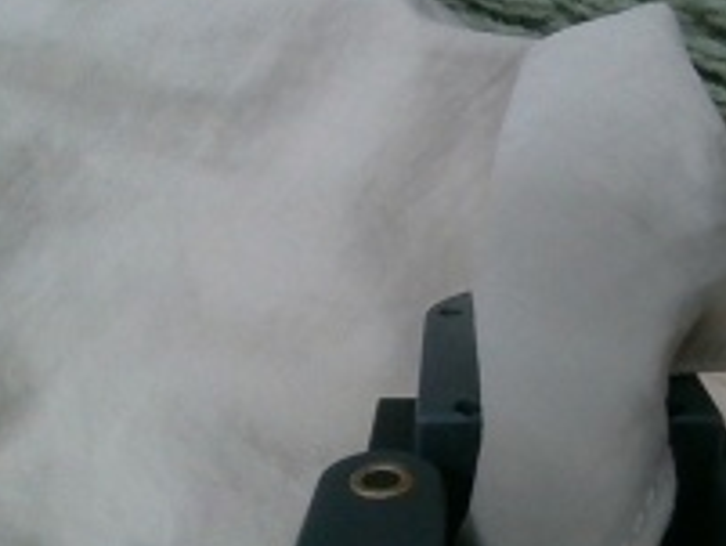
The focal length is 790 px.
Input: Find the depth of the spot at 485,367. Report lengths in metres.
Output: 0.079 m
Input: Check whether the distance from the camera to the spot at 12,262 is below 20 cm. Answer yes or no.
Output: yes
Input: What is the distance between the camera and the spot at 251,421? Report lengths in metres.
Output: 0.128 m
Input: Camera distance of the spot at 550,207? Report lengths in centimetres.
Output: 8.3 cm
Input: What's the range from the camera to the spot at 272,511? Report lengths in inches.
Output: 4.5 in
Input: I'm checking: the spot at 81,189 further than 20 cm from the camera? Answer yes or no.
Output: no
